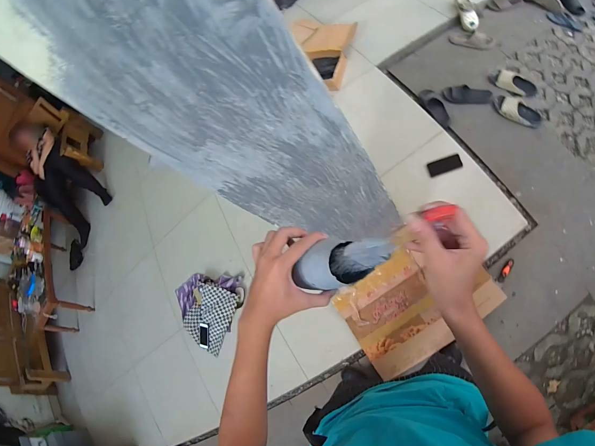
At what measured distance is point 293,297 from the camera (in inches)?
16.60

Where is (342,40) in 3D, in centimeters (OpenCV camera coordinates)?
(22.6, -105.4, 167.5)

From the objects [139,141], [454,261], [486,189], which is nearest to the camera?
[454,261]

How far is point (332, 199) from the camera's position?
75.6 cm

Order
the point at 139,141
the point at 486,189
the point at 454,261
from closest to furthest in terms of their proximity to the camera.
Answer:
the point at 454,261, the point at 139,141, the point at 486,189

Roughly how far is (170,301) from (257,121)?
1.570 m

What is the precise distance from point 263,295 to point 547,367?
129.0 cm

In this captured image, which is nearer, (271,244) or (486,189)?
(271,244)

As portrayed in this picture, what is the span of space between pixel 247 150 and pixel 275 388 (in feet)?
4.195

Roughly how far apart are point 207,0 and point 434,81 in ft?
4.896

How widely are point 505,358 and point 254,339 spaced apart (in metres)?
0.310

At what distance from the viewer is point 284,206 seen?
0.684m

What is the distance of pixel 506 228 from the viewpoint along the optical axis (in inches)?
45.54

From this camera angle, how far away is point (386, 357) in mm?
1225

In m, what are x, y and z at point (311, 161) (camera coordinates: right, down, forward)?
(0.025, -0.115, 0.607)

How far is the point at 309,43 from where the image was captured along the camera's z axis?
1.741m

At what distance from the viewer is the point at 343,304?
1.338 meters

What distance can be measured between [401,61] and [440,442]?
179.3 cm

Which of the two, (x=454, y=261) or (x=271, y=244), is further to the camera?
(x=271, y=244)

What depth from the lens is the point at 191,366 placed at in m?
1.596

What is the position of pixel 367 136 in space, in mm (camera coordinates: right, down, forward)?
(327, -414, 1496)

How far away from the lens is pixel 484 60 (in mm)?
1371
